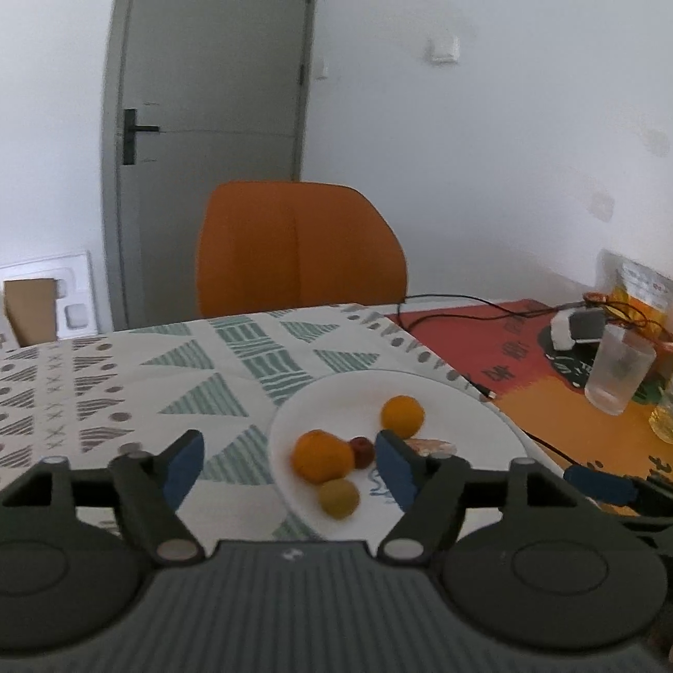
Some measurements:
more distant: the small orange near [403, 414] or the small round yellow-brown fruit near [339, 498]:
small orange
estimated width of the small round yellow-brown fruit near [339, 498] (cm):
2.7
